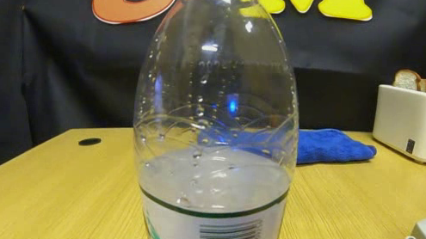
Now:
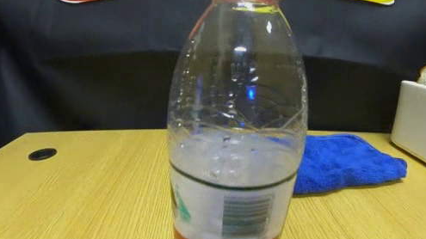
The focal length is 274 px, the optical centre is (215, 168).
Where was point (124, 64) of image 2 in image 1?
hidden
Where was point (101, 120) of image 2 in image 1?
hidden
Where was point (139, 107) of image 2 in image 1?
hidden
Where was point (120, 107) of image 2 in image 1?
hidden
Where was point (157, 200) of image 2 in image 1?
hidden
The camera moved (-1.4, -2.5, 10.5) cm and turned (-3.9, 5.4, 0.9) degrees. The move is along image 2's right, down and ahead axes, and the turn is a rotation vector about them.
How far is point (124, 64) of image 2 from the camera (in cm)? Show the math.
Match in image 1: hidden, so can't triangulate
Depth ≈ 50.3 cm
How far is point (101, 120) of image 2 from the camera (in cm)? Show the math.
Match in image 1: hidden, so can't triangulate
Depth ≈ 57.1 cm
